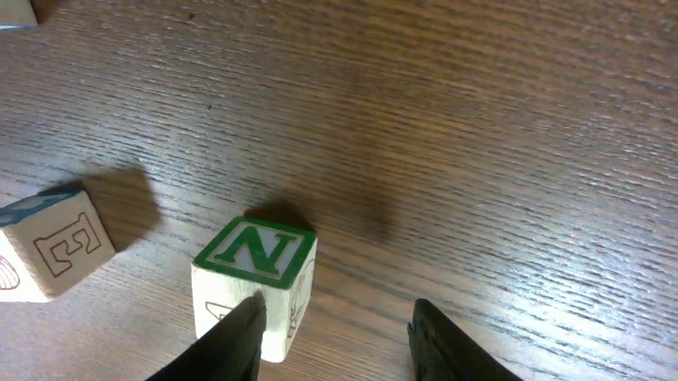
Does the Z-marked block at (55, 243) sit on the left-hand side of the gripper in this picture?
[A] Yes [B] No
[A] Yes
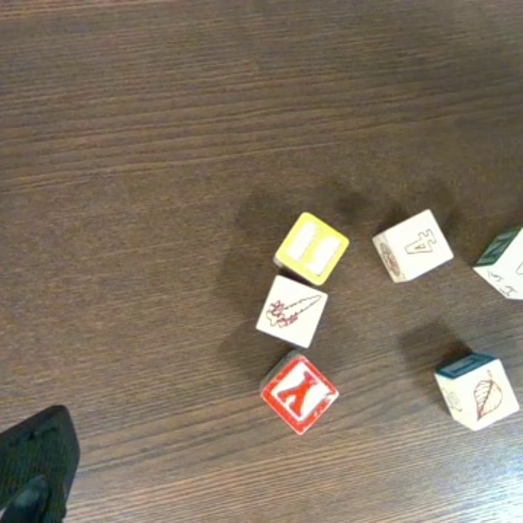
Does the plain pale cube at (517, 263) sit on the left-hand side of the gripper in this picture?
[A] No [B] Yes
[A] No
